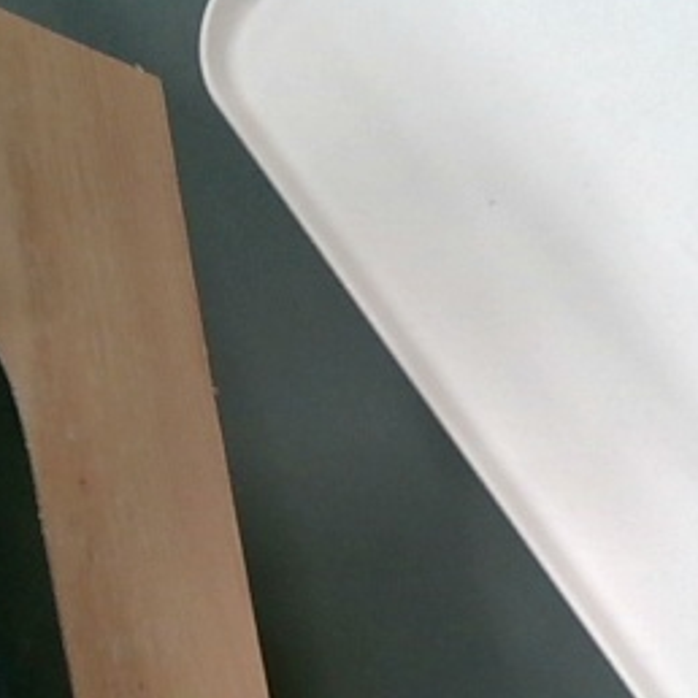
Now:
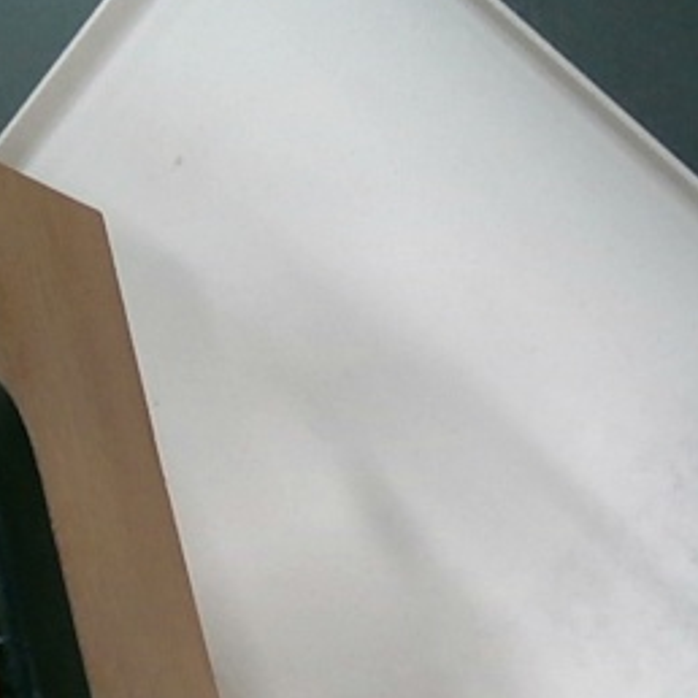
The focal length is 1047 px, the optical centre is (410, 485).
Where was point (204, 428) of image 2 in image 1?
[550, 241]
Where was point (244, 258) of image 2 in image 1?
[624, 37]
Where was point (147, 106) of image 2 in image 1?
out of view
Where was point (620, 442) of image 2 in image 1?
out of view
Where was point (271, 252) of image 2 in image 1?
[661, 33]
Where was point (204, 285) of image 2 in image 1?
[568, 68]
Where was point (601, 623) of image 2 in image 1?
out of view
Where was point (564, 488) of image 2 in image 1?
out of view
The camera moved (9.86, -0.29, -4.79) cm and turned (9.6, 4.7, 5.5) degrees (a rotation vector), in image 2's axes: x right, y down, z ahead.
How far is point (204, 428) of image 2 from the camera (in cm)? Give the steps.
Same point in image 1: (550, 241)
Lens distortion: small
Corrected for the turn = (550, 241) rotated by (-9.6, -4.7, -5.5) degrees = (446, 414)
Disparity in x = 446 − 204 = 242 px
Pixels from centre = 446 − 410 = 36 px
Depth = (focal length × move right − pixels from centre × move ahead) ÷ disparity = (1047 × 9.86 − 36 × (-4.79)) ÷ 242 = (10323.42 − (-172.44)) ÷ 242 = 10495.86 ÷ 242 = 43.4 cm
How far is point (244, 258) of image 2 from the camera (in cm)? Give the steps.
Same point in image 1: (624, 37)
Lens distortion: small
Corrected for the turn = (624, 37) rotated by (-9.6, -4.7, -5.5) degrees = (494, 223)
Disparity in x = 494 − 244 = 250 px
Pixels from centre = 494 − 410 = 84 px
Depth = (focal length × move right − pixels from centre × move ahead) ÷ disparity = (1047 × 9.86 − 84 × (-4.79)) ÷ 250 = (10323.42 − (-402.36)) ÷ 250 = 10725.78 ÷ 250 = 42.9 cm
